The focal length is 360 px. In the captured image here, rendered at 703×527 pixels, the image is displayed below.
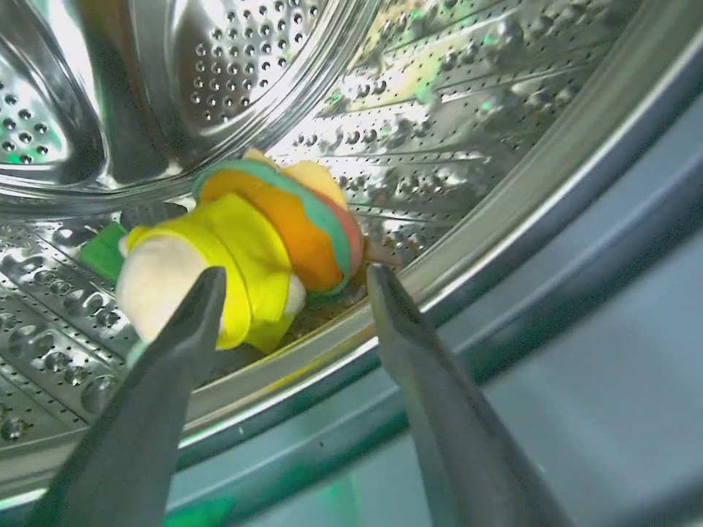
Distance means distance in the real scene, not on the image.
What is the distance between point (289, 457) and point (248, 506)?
2.1 cm

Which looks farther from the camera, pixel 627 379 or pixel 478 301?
pixel 478 301

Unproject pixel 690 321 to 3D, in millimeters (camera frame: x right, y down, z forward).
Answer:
(91, 16, 104)

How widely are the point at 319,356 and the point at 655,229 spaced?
0.123 meters

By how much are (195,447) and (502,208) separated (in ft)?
0.508

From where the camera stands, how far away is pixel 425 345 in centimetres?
7.9

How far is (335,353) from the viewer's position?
15.3cm

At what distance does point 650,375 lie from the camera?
10.8 cm

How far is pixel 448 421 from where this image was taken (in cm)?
6.6

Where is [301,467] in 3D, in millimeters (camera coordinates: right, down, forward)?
(-19, 77, 134)

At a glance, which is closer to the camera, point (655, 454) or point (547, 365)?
point (655, 454)

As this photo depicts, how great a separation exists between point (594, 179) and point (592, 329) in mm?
50

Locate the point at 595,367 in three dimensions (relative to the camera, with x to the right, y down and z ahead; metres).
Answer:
(0.073, 0.031, 0.117)

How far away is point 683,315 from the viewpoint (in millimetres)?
106

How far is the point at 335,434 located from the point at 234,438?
0.040m

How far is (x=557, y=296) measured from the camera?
5.12 inches

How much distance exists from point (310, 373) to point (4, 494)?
11.1 cm

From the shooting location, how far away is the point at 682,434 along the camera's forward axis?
0.101 metres

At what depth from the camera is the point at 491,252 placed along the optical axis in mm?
144

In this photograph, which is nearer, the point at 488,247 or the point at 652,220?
the point at 652,220

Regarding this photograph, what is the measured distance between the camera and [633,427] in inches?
4.23
